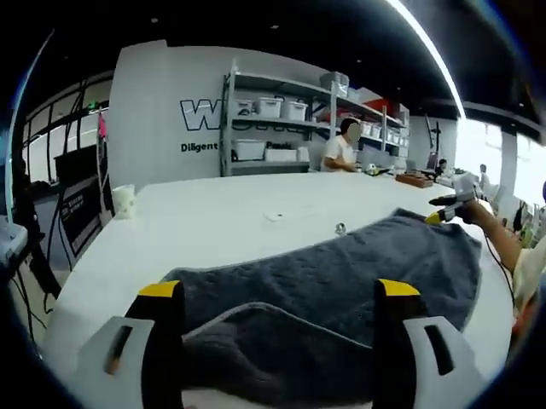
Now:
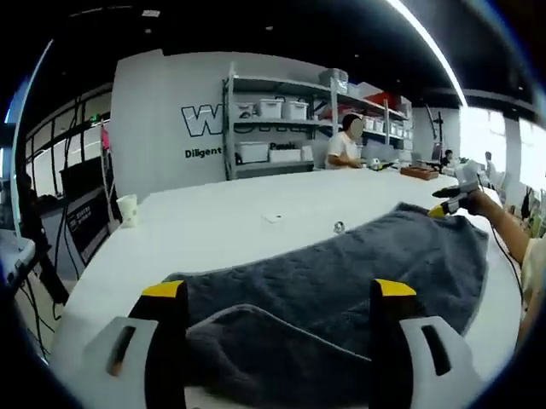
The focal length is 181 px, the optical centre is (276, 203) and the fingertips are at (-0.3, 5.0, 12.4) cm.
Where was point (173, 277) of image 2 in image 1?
[175, 273]
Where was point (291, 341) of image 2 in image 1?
[309, 338]
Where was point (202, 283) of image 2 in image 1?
[207, 279]
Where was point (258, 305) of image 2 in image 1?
[272, 303]
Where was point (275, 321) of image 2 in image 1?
[291, 319]
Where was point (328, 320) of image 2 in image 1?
[341, 318]
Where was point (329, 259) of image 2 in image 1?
[333, 259]
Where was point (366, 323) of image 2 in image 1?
[372, 322]
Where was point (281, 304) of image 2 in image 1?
[292, 302]
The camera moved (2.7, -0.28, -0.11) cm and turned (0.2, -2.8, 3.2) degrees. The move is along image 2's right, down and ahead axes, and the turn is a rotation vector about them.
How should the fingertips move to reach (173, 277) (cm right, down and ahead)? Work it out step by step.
In image 1: (175, 273)
Lens distortion: too large to triangulate
Depth ≈ 21.3 cm
Right of the camera ≈ -14.7 cm
Down from the camera ≈ 10.5 cm
From the fingertips = (right, down, depth) - fingertips = (-14.7, 10.5, 21.3) - (-0.3, 5.0, 12.4) = (-14.4, 5.5, 8.9) cm
Between the fingers? no
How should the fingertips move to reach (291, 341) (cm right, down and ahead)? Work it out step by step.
In image 1: (309, 338)
Lens distortion: too large to triangulate
Depth ≈ 12.8 cm
Right of the camera ≈ 1.4 cm
Down from the camera ≈ 12.5 cm
From the fingertips = (right, down, depth) - fingertips = (1.4, 12.5, 12.8) - (-0.3, 5.0, 12.4) = (1.7, 7.5, 0.4) cm
Between the fingers? no
